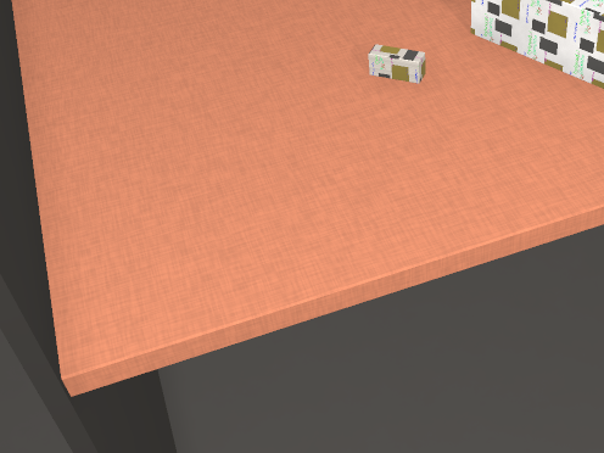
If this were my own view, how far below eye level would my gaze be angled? 44°
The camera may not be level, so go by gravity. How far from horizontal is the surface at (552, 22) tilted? 90°
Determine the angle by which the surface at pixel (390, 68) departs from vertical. 0°
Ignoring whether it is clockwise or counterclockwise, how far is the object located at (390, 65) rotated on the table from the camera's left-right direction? 25°
